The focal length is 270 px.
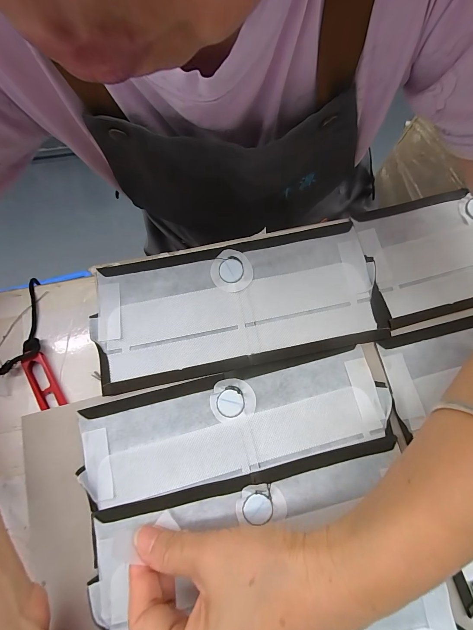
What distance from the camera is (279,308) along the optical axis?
0.24 m

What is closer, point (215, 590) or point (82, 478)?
point (215, 590)

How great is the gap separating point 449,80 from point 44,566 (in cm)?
43.1

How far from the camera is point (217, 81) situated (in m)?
0.16

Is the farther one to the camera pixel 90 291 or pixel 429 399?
pixel 90 291

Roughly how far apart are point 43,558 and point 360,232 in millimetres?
377

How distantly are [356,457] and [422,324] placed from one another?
12.4cm

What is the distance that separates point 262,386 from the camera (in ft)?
0.73

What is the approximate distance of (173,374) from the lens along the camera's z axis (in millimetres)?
224

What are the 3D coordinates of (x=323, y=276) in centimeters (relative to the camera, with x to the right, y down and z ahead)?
(7.7, -3.4, 24.1)

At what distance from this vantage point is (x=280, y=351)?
228 mm

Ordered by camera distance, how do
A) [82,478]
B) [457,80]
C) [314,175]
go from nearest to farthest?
1. [457,80]
2. [82,478]
3. [314,175]

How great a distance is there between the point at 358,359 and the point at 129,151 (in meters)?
0.26

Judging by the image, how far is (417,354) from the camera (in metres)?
0.23

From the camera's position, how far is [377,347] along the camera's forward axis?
22.9 cm

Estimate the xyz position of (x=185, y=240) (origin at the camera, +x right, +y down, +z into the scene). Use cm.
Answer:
(-8.6, -12.7, 46.2)

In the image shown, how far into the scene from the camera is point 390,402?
0.708 ft

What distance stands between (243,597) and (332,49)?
306mm

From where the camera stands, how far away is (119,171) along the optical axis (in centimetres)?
26.0

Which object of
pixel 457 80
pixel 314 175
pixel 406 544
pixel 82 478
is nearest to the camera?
pixel 406 544

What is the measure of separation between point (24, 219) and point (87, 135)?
316mm

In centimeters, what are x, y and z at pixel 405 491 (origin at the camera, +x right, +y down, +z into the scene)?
(8.6, 9.0, 13.9)

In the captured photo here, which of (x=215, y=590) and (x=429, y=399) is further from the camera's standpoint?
(x=429, y=399)
